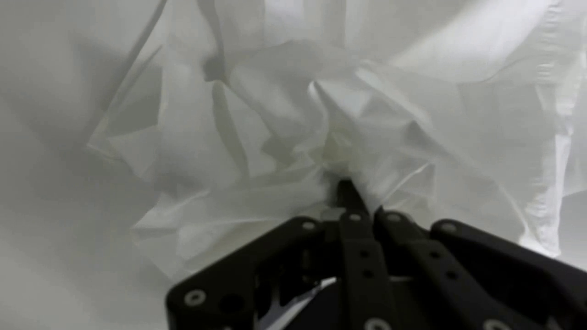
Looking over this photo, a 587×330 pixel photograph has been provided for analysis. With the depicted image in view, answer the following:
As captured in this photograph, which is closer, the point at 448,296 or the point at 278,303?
the point at 448,296

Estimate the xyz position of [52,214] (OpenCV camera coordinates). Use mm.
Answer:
(-126, 25, 175)

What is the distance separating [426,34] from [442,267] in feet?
0.45

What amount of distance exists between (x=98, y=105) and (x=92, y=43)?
3.1 centimetres

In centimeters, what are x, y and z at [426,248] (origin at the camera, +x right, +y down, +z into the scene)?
(3.9, 2.5, 10.0)

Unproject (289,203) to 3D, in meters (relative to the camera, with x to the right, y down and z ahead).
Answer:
(-0.003, 0.018, 0.160)

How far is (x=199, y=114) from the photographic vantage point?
168 millimetres

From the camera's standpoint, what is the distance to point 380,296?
0.257 ft

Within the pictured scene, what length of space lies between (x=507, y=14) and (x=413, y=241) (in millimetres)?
162

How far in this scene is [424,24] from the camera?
0.18 meters

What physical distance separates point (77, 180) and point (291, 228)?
0.12 metres

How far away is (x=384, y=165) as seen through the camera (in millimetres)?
155

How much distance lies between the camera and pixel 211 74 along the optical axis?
17.4 centimetres

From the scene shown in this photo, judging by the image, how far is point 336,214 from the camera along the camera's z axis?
14.4 cm

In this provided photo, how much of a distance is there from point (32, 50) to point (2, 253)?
0.345 ft

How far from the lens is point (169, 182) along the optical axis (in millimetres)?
171

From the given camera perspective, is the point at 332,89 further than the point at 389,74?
No

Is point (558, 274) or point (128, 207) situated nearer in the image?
point (558, 274)

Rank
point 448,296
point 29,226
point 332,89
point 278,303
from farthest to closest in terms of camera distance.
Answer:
point 29,226 > point 332,89 > point 278,303 > point 448,296

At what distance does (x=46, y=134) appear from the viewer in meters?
0.17

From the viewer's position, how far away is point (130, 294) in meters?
0.19

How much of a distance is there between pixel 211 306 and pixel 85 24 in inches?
6.21

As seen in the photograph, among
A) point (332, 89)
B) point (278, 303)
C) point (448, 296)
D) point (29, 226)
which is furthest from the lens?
point (29, 226)
